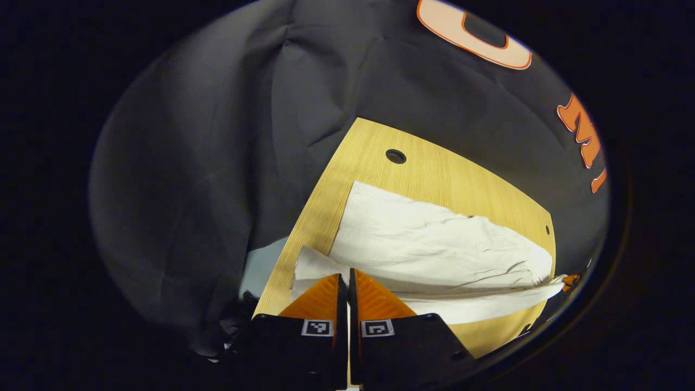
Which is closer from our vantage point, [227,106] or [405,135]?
[227,106]

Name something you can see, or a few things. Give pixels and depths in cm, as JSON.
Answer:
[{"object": "white trousers", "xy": [434, 247], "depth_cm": 31.2}]

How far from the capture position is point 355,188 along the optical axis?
1.199 feet

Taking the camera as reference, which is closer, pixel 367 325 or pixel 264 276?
pixel 367 325

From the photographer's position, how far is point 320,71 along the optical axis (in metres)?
0.31

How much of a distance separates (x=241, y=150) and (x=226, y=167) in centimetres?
6.8

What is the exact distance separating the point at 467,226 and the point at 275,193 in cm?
62.6

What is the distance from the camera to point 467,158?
0.51m

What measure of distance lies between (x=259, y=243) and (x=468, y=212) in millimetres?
941

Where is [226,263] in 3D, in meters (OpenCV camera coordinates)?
(-0.515, 0.310, 0.556)

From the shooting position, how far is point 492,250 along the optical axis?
0.32 metres

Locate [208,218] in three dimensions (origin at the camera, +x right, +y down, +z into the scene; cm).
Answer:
(-42.4, 6.5, 40.3)

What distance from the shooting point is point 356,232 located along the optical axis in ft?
1.02

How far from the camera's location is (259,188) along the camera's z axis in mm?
565

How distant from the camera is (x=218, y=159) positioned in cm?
34.1

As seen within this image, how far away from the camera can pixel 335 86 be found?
35.7cm

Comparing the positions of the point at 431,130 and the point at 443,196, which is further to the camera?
the point at 431,130

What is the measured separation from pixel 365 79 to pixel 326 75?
0.11 metres
